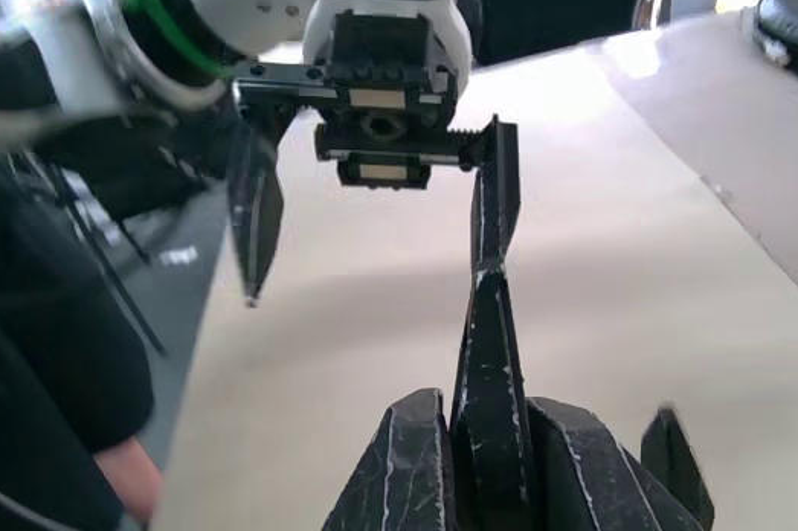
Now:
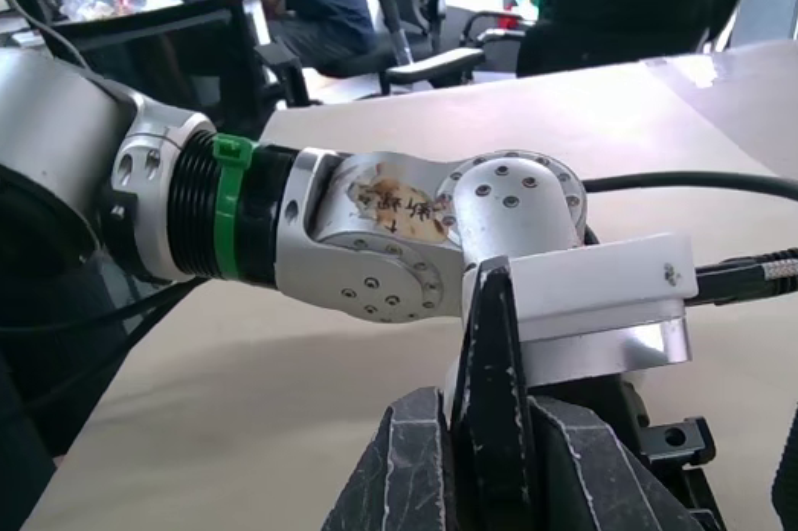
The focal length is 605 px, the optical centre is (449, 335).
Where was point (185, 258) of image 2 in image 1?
moved
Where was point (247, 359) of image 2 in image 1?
[285, 376]
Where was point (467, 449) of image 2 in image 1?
on the gripper
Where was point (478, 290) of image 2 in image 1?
on the gripper
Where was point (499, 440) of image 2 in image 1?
on the gripper
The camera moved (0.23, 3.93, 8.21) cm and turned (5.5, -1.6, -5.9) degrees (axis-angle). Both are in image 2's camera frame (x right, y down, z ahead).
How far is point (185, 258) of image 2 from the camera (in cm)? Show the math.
Same point in image 1: it moved, so can't triangulate
Depth ~ 23.0 cm
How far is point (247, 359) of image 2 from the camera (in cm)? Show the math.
Same point in image 1: (285, 376)
Lens distortion: small
Corrected for the turn = (285, 376) rotated by (-5.5, 1.6, 5.9) degrees = (295, 418)
Parallax in y = 418 - 359 = 59 px
Pixels from centre = 418 - 335 = 83 px
Depth = (focal length * move down - pixels from centre * move ahead) / parallax = (605 * 3.93 - 83 * 8.21) / 59 = (2377.65 - 681.43) / 59 = 1696.22 / 59 = 28.7 cm
